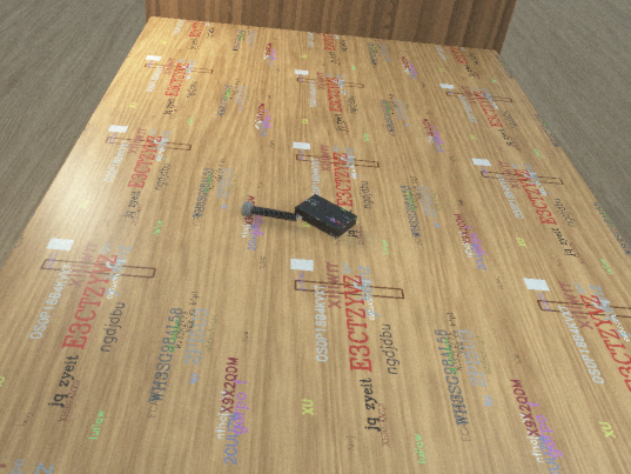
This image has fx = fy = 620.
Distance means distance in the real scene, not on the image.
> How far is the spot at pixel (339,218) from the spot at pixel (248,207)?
4 in
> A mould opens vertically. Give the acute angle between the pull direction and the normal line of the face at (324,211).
0 degrees
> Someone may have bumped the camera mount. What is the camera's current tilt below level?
37 degrees
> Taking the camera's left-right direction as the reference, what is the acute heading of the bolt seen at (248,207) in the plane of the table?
8 degrees
